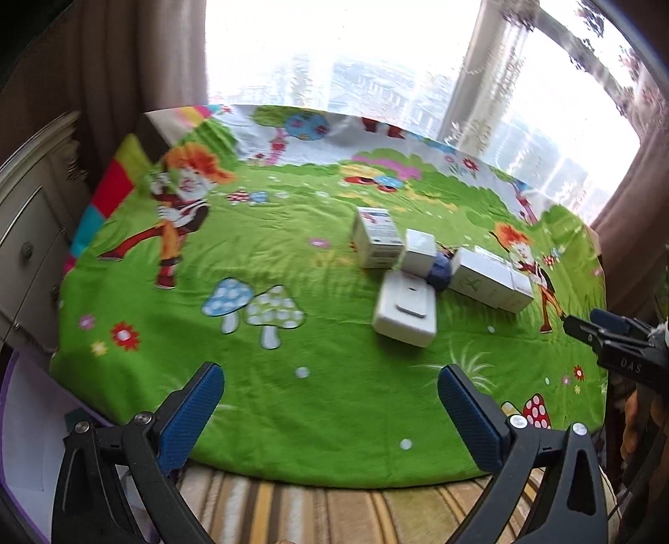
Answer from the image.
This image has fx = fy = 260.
the printed white box at (376, 236) depth value: 11 inches.
lens-to-green cartoon cloth at (292, 376) distance: 8 inches.
farther item, the long white box at (481, 274) vs point (369, 168): Point (369, 168).
camera depth of the small white box at (420, 246): 11 inches.
direct distance point (220, 407)–the green cartoon cloth at (292, 376): 3 inches.
point-to-point distance the printed white box at (376, 236)–the small white box at (420, 246): 2 inches.
distance from camera to point (358, 236): 12 inches.
